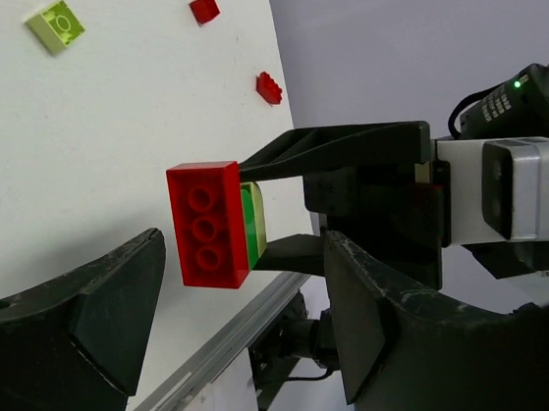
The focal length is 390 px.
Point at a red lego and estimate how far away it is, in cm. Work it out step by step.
Position in the image: (206, 203)
Edges: (201, 163), (215, 286)
Span in the image = √((215 - 201)² + (286 - 163)²) = 124 px
Actual span ≈ 6.5 cm
Distance = focal length · actual span / span in the image = 390 · 6.5 / 124 = 20.4 cm
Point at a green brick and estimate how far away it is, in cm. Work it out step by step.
Position in the image: (55, 25)
Edges: (39, 39), (73, 14)
Span in the image = √((73 - 39)² + (39 - 14)²) = 42 px
Actual span ≈ 3.8 cm
Distance = focal length · actual span / span in the image = 390 · 3.8 / 42 = 35.3 cm
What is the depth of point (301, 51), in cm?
81.7
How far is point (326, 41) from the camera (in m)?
0.791
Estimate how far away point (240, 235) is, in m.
0.202
